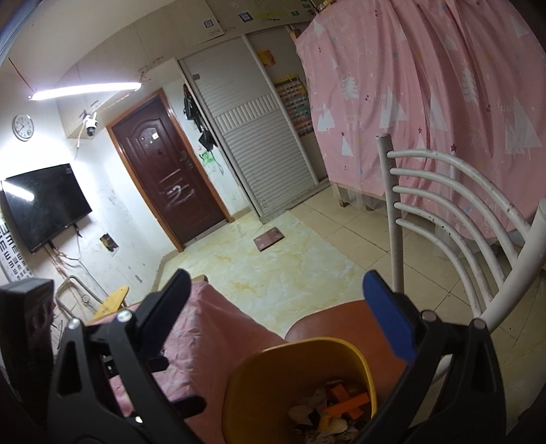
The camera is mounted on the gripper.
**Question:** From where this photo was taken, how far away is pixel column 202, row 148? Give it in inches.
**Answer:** 95.9

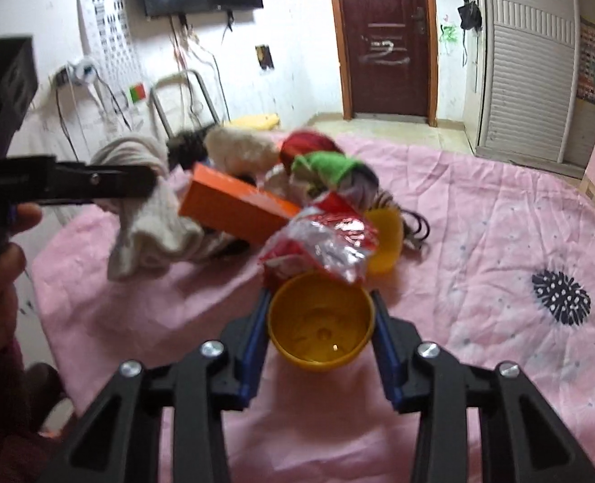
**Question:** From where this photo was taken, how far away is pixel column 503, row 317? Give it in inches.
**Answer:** 4.7

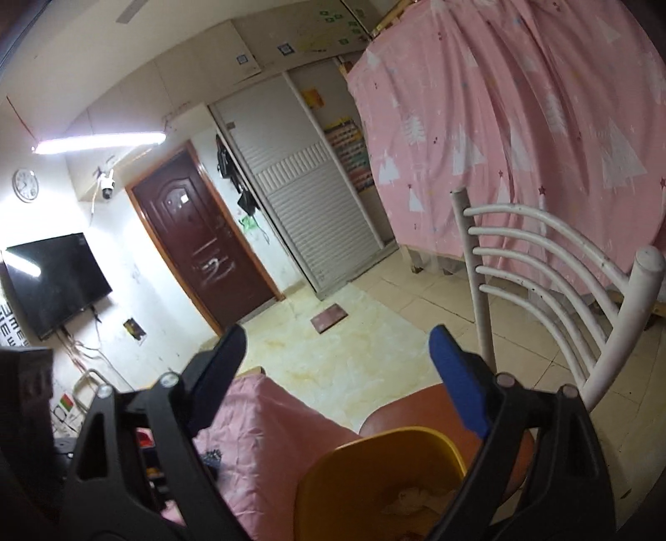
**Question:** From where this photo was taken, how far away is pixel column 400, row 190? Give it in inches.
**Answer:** 59.7

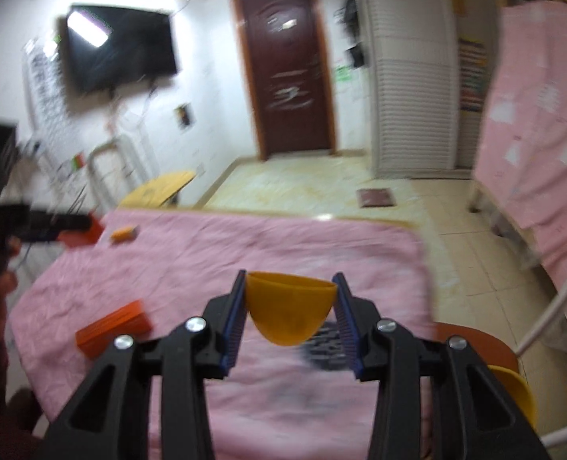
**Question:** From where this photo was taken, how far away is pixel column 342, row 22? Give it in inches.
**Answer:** 58.6

